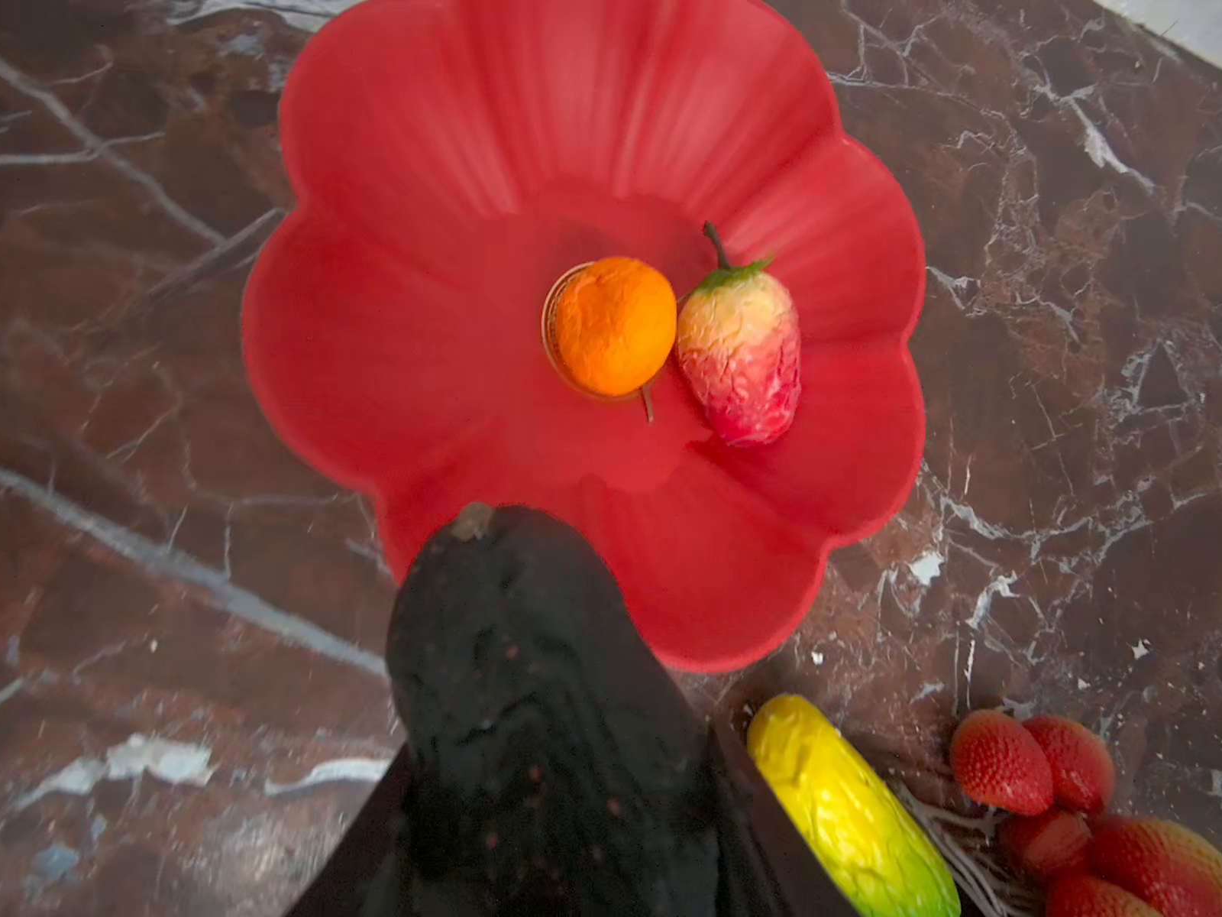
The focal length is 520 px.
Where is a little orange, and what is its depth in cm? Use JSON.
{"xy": [615, 322], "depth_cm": 18.7}
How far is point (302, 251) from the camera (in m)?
0.160
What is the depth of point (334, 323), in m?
0.169
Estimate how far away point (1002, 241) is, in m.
0.304
